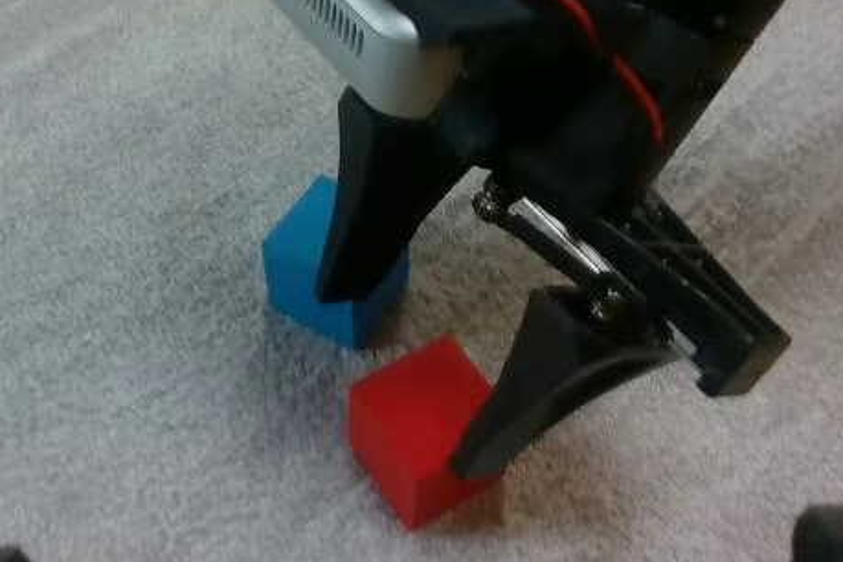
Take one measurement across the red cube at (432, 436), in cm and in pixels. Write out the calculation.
True size ≈ 4.7 cm
Edge pixels: (389, 365), (469, 497)
Apparent size = √((469 - 389)² + (497 - 365)²) = 154 px
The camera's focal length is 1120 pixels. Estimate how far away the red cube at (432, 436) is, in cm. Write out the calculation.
Depth = focal length × true size / apparent size = 1120 × 4.7 / 154 = 34.2 cm
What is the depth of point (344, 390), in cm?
38.6
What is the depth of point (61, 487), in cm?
37.6
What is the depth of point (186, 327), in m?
0.42
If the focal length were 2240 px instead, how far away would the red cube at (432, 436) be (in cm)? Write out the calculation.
Depth = focal length × true size / apparent size = 2240 × 4.7 / 154 = 68.4 cm
